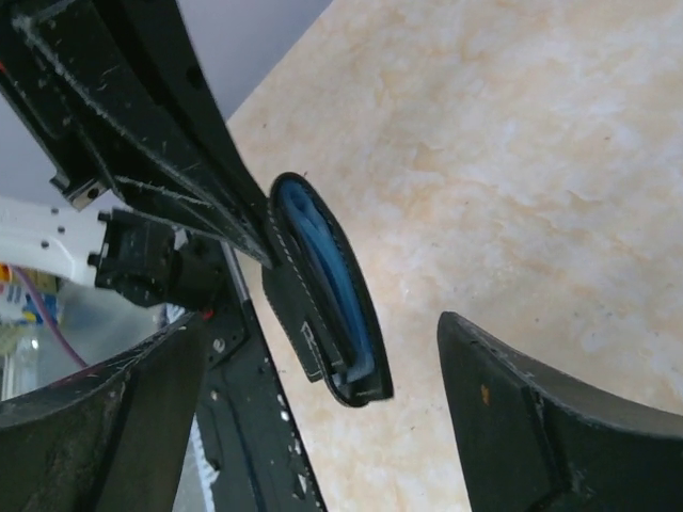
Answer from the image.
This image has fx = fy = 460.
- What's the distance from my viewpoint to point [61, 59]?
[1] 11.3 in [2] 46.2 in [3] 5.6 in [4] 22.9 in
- 3
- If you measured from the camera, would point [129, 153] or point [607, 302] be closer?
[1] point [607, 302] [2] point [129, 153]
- 2
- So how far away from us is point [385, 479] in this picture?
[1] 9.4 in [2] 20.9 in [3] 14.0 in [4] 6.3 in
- 3
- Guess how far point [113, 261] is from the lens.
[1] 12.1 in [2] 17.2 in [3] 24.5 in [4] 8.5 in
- 2
